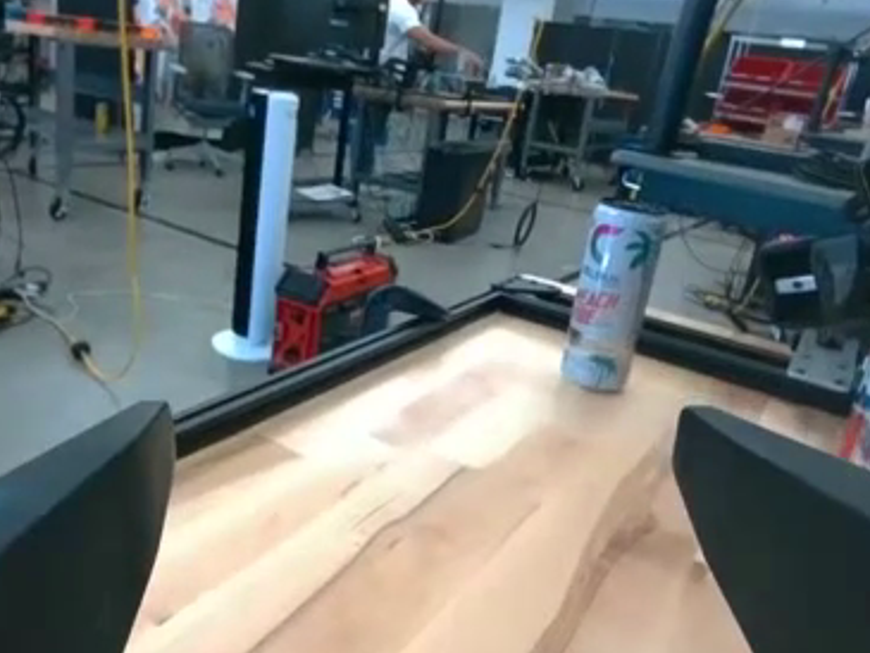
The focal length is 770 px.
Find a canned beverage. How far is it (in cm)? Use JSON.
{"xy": [623, 249], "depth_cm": 62.0}
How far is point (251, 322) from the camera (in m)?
2.729
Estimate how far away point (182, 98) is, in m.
4.735
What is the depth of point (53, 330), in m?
2.616
